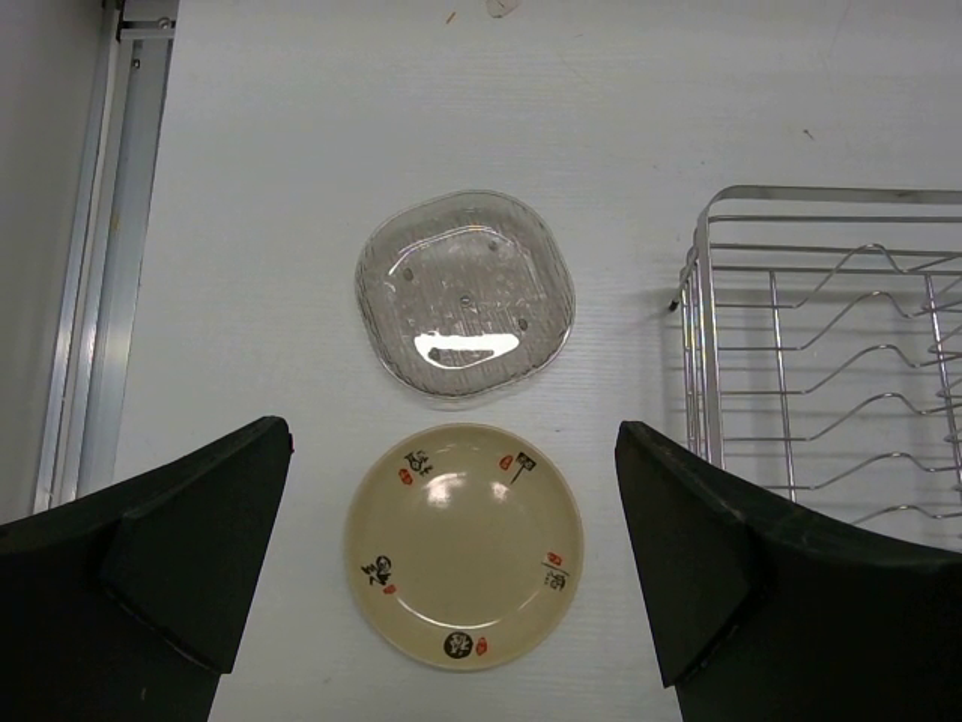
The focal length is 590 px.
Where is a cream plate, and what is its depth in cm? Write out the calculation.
Pixel: (466, 545)
Opposite edges: (464, 424), (464, 670)
Size in the image = 670 − 424 = 246 px
True size ≈ 15.3 cm
Depth = focal length × true size / size in the image = 590 × 15.3 / 246 = 36.7 cm
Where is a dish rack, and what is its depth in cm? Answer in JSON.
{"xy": [816, 300], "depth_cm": 42.5}
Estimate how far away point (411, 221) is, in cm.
43.3
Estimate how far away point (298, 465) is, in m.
0.40
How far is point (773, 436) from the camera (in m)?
0.40
